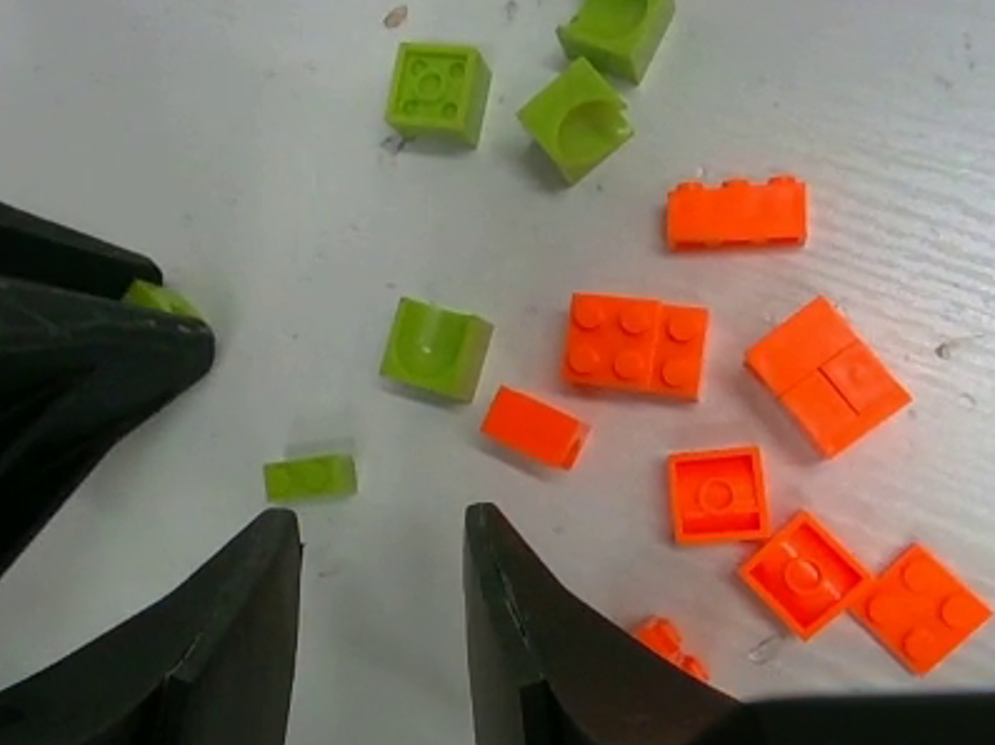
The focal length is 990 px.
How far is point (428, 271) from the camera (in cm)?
19.9
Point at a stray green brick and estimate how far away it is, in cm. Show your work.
Position in the image: (436, 356)
Edge pixels: (391, 337), (480, 362)
Span in pixels = sqrt((480 - 391)^2 + (362 - 337)^2) = 92 px
Physical span: about 1.8 cm
Depth = focal length * physical span / span in pixels = 990 * 1.8 / 92 = 19.4 cm
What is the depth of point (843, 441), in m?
0.158
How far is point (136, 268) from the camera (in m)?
0.203
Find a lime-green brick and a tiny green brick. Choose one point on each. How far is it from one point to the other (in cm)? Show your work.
Lime-green brick: pixel (573, 118), depth: about 18.0 cm
Tiny green brick: pixel (323, 478), depth: about 19.5 cm
Difference across the image: about 8.1 cm
Depth difference = 19.5 - 18.0 = 1.5 cm
Total distance = sqrt(difference across the image^2 + depth difference^2) = sqrt(8.1^2 + 1.5^2) = 8.2 cm
